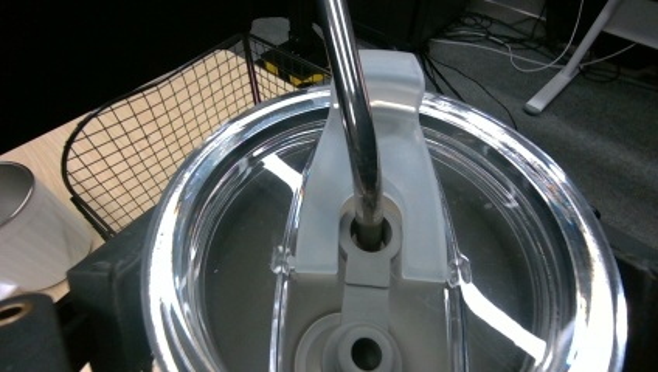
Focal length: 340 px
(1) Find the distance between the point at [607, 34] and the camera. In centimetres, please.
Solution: Approximately 159.4 cm.
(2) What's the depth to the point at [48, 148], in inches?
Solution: 17.6 in or so.
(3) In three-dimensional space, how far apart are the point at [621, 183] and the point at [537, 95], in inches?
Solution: Looks like 19.5 in.
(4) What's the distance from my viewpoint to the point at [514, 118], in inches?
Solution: Maybe 57.3 in.
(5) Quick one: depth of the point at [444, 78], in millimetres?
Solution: Roughly 1619 mm.
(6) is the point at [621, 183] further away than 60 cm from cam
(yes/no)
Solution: yes
